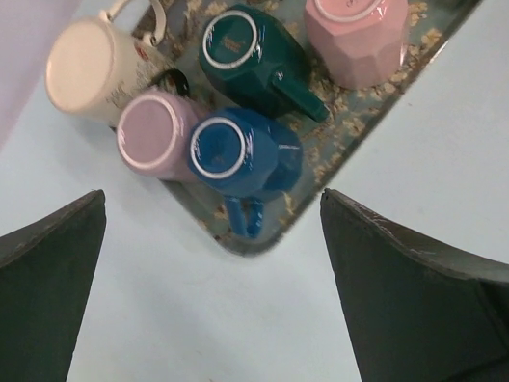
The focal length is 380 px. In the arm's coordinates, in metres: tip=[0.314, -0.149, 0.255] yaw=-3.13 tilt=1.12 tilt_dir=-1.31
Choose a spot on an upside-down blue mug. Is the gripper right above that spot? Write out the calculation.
Upside-down blue mug: pixel (243, 155)
Where the gripper would land: (330, 210)
Offset right in the picture ≈ -0.040 m
Offset up in the picture ≈ 0.039 m
Picture right, in the arm's axes = (cos(yaw), sin(yaw)) = (cos(-3.13), sin(-3.13)) = (-1.000, -0.012)
Picture up, in the arm's axes = (-sin(yaw), cos(yaw)) = (0.012, -1.000)
Move = offset right × picture right + offset up × picture up = -0.040 × (-1.000, -0.012) + 0.039 × (0.012, -1.000) = (0.040, -0.039) m
Goal = tip + move = (0.314, -0.149) + (0.040, -0.039) = (0.354, -0.188) m
Length of the move = √(0.040² + (-0.039)²) = 0.056 m
Lined up (within 0.02 m)? 0.056 ≥ 0.02, so no
